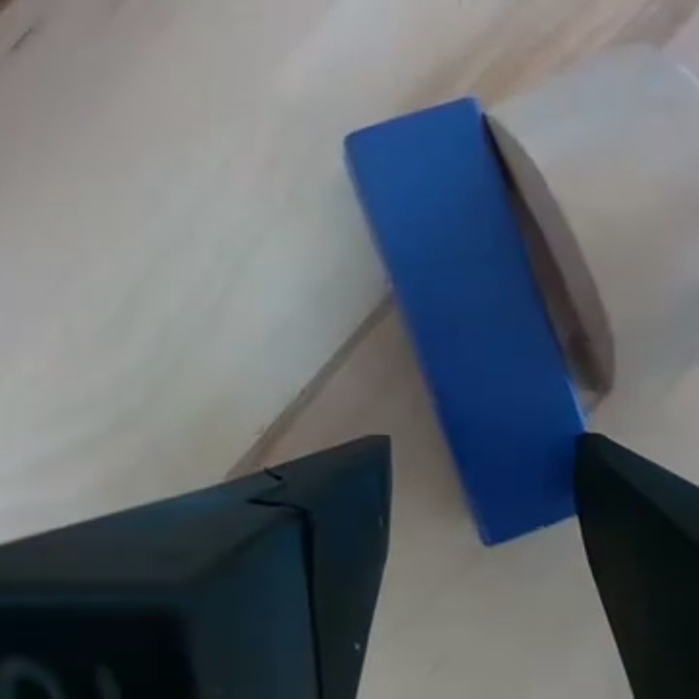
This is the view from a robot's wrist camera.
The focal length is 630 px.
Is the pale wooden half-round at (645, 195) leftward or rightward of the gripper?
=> Right.
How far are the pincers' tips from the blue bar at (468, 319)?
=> Roughly 2.6 centimeters.
